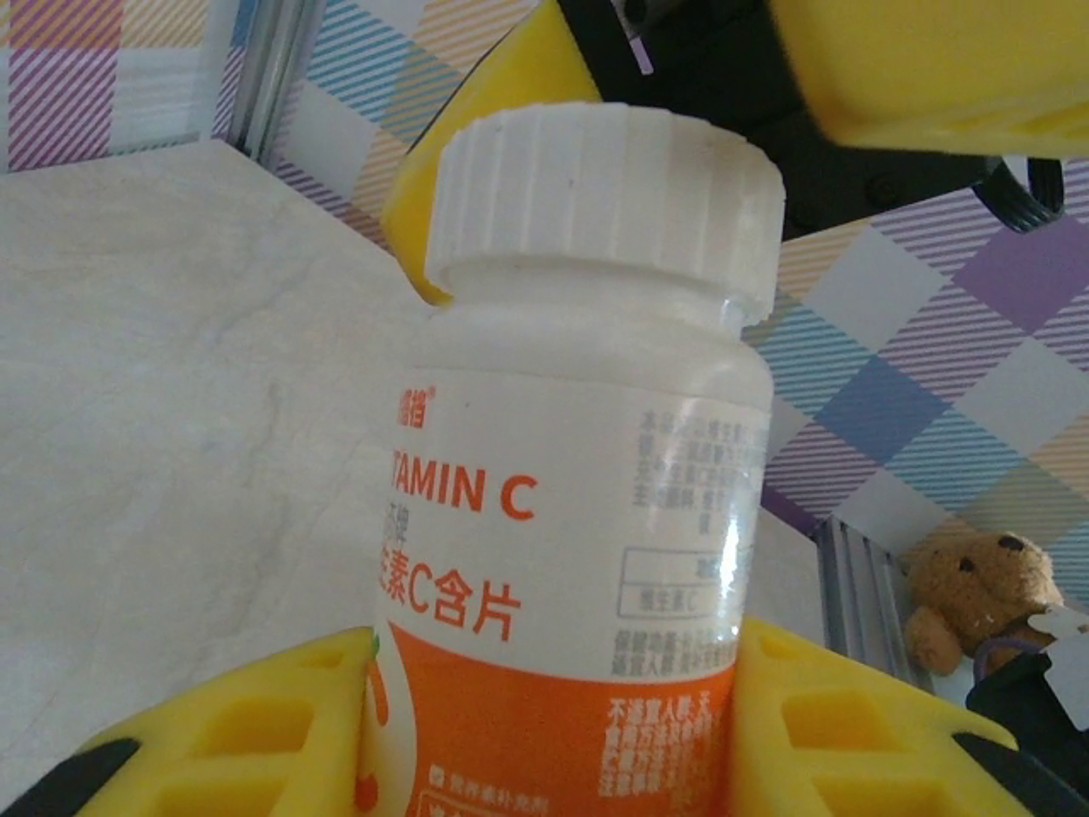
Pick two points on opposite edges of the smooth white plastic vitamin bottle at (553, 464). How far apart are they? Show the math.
Physical span ~ 4.1 cm
Opposite edges: (393, 451), (761, 483)
Apparent span = sqrt((761 - 393)**2 + (483 - 451)**2) = 369 px
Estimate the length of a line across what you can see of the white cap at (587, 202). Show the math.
Physical span ~ 3.9 cm
Opposite edges: (438, 186), (781, 223)
Apparent span = sqrt((781 - 438)**2 + (223 - 186)**2) = 345 px
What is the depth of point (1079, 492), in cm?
62.8
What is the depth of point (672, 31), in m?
0.136
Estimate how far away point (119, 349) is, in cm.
40.2
